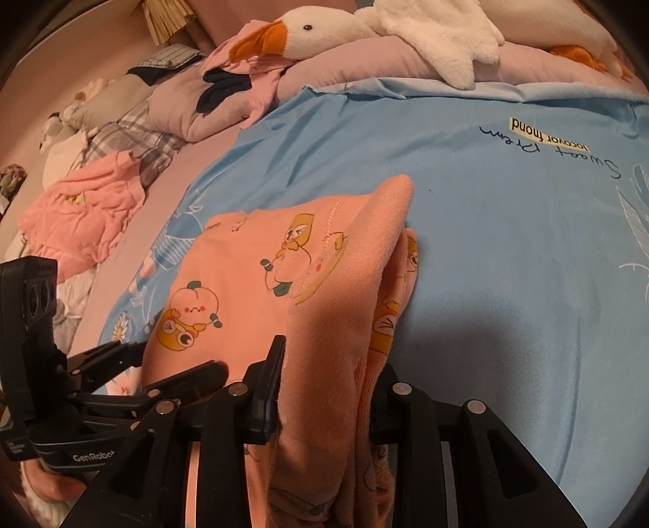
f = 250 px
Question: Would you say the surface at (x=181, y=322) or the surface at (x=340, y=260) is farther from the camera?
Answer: The surface at (x=181, y=322)

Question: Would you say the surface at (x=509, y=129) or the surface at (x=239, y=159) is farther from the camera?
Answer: The surface at (x=239, y=159)

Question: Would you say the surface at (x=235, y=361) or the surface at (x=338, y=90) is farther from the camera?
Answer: The surface at (x=338, y=90)

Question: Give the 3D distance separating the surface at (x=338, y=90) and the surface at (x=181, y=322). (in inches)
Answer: Approx. 14.4 inches

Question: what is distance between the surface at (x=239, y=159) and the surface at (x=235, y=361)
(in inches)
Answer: Approx. 12.0 inches

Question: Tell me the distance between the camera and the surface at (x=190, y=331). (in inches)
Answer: Approx. 5.5 inches

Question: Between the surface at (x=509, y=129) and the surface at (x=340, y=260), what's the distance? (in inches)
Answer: Approx. 8.6 inches

